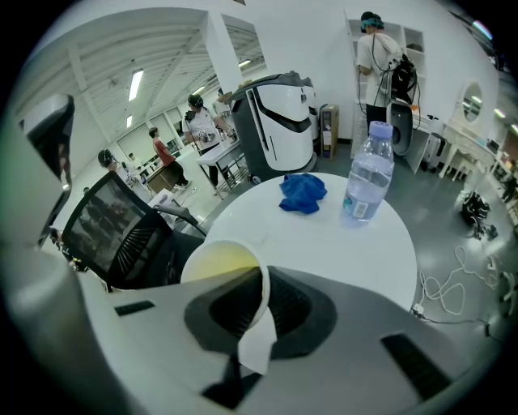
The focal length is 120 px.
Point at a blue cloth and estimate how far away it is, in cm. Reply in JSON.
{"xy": [303, 192], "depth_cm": 27.0}
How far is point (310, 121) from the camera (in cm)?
104.3
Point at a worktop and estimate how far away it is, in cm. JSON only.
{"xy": [324, 242], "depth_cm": 22.0}
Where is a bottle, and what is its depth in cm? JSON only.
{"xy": [368, 175], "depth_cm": 13.7}
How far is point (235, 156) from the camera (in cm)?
148.8
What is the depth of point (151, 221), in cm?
53.3
